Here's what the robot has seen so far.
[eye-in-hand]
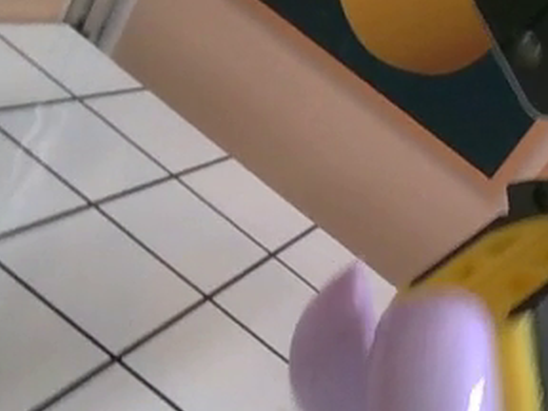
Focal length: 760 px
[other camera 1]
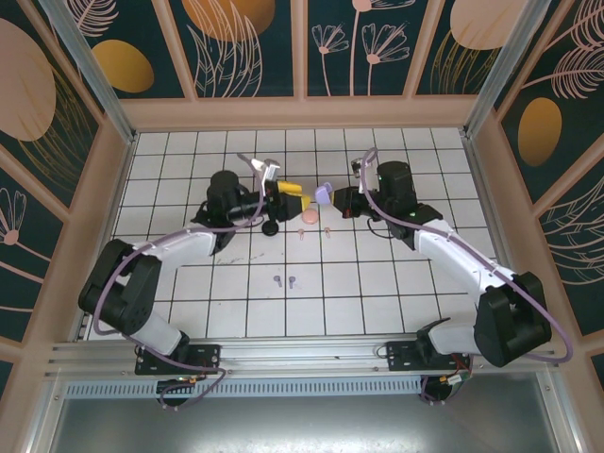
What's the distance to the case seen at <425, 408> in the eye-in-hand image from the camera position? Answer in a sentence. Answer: From where the picture was taken, the case seen at <425, 408> in the eye-in-hand image is about 10.6 centimeters away.
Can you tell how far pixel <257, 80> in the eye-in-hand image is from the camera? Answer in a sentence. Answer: Looking through the camera, pixel <257, 80> in the eye-in-hand image is about 75.7 centimeters away.
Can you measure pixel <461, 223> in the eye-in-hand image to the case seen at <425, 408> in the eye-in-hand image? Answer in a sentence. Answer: Pixel <461, 223> in the eye-in-hand image and the case seen at <425, 408> in the eye-in-hand image sit about 61.2 centimeters from each other.
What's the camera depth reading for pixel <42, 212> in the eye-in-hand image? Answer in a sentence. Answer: The depth of pixel <42, 212> in the eye-in-hand image is 49.8 centimeters.
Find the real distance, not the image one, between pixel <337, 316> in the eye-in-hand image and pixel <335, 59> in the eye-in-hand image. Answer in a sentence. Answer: The Euclidean distance from pixel <337, 316> in the eye-in-hand image to pixel <335, 59> in the eye-in-hand image measures 61.3 centimeters.
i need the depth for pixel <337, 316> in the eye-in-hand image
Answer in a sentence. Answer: The camera is separated from pixel <337, 316> in the eye-in-hand image by 12.9 centimeters.
